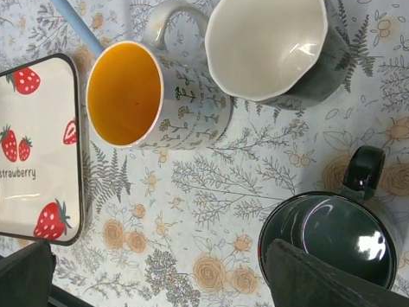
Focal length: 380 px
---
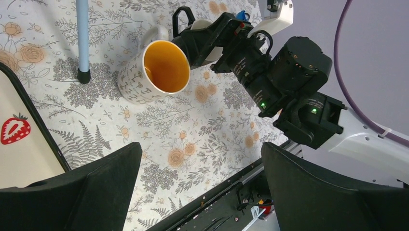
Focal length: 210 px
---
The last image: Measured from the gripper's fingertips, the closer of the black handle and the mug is the mug.
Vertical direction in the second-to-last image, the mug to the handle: up.
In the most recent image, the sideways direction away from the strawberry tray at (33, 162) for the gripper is right.
